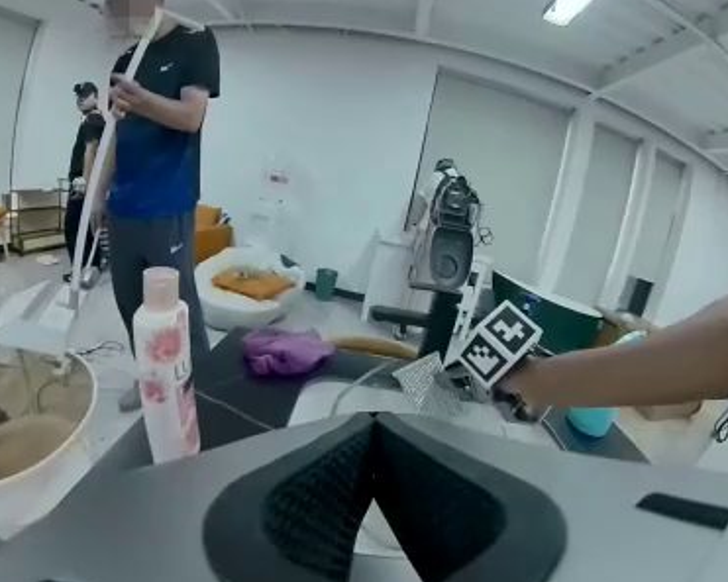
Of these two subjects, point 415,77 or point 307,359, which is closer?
point 307,359

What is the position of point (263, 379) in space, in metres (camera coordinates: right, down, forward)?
(-0.163, 0.147, 0.473)

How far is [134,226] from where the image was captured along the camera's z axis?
87.0 centimetres

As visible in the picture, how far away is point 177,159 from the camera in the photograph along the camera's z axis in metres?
0.84

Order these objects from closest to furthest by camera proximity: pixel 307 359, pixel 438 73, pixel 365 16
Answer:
1. pixel 307 359
2. pixel 365 16
3. pixel 438 73

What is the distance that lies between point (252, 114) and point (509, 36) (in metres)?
2.67

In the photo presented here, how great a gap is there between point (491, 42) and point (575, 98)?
1122 mm

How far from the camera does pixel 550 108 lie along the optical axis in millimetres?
2526

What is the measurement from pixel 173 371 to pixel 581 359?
42.8cm

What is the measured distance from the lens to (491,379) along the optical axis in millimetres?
365

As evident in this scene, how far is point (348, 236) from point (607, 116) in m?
3.15

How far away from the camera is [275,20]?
220.1 centimetres

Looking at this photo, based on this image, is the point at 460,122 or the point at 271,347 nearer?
the point at 271,347

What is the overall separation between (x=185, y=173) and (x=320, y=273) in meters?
2.03

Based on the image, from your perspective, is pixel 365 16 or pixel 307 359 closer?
pixel 307 359

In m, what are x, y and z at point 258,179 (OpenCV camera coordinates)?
(-0.995, -1.032, 2.571)

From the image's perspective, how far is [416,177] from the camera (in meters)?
2.80

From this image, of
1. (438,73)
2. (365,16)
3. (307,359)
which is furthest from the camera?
(438,73)

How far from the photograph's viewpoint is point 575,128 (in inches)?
96.90

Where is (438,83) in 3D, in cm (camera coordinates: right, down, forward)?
(76.4, -210.3, 255.2)

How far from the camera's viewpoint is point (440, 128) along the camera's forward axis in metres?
2.69

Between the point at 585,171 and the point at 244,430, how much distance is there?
361.9 cm

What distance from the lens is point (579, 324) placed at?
247.1cm
